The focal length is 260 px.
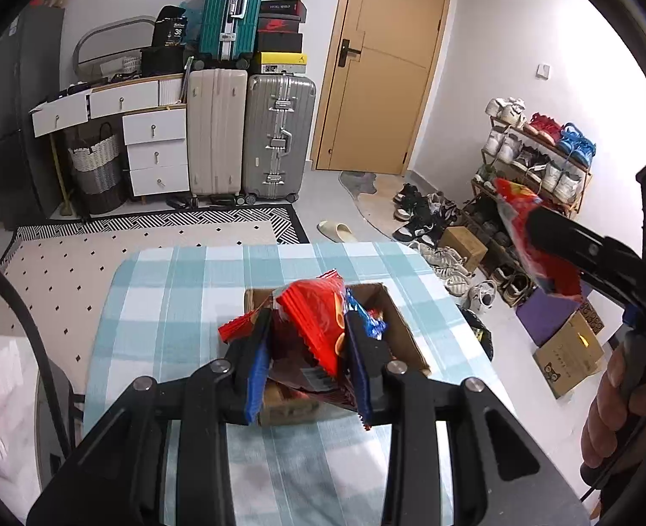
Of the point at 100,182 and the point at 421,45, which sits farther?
the point at 421,45

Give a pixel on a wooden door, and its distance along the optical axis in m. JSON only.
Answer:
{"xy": [381, 75], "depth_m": 1.653}

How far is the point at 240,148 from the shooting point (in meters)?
1.294

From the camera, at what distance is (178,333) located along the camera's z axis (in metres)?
0.385

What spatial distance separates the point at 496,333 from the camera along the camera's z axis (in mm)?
1150

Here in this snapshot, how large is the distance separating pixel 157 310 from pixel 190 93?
3.775 ft

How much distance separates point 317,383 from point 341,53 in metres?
2.088

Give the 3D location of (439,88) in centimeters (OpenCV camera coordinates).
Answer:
(111.4, -159.6, 186.7)

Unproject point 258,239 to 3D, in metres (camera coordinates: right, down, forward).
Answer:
(-0.341, -0.126, 1.357)

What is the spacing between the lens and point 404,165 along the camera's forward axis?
2.330 meters

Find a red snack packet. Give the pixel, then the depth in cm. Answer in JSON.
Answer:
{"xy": [317, 323], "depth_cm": 10.0}

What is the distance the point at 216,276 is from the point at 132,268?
0.647 feet

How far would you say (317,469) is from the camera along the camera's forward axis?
0.901 feet

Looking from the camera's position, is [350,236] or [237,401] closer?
[237,401]

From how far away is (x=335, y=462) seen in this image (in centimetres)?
28.6

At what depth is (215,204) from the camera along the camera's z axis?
151.0 centimetres

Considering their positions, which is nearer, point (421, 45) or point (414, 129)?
point (421, 45)

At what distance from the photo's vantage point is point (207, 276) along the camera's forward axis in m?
0.489

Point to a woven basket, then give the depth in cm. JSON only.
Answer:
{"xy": [99, 172], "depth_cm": 103.8}

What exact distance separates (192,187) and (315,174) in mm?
1076

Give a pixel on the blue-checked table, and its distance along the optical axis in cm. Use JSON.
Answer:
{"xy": [167, 306], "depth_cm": 41.6}

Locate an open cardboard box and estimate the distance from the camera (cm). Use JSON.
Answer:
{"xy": [402, 323], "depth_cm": 35.1}

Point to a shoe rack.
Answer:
(534, 161)
